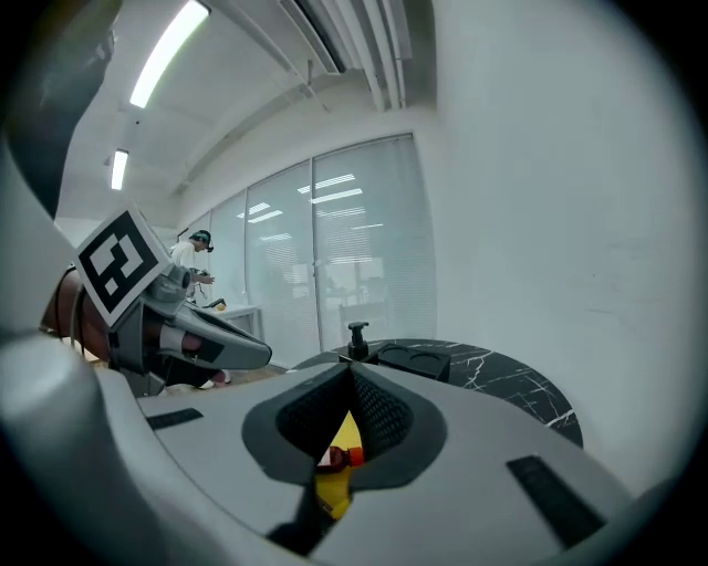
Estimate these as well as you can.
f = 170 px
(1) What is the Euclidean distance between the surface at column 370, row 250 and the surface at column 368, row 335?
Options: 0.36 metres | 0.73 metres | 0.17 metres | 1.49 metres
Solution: 0.73 metres
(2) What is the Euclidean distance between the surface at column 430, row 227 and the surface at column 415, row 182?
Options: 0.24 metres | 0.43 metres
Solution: 0.43 metres
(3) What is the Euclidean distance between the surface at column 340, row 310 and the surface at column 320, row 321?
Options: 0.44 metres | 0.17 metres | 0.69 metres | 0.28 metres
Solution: 0.69 metres
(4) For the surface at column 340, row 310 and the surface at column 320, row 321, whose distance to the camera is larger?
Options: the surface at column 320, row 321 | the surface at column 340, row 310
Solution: the surface at column 320, row 321
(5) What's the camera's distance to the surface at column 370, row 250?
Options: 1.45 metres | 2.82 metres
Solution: 1.45 metres
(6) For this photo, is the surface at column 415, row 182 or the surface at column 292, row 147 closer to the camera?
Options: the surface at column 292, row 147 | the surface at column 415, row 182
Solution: the surface at column 415, row 182
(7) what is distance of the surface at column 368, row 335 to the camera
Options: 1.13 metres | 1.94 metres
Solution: 1.13 metres
